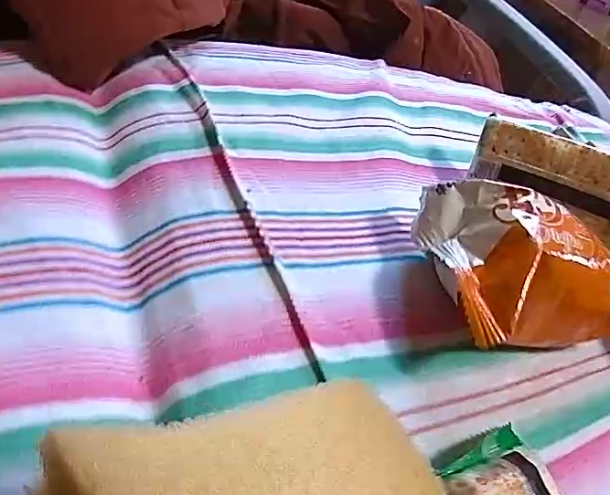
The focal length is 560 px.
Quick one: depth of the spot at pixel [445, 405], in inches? About 8 in.
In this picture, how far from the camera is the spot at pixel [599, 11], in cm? About 124 cm.
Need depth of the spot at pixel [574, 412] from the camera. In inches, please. About 9 in.
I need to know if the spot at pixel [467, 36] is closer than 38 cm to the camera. No.
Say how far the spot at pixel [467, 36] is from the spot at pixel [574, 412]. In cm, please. About 42 cm.
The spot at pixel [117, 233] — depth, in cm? About 23 cm.
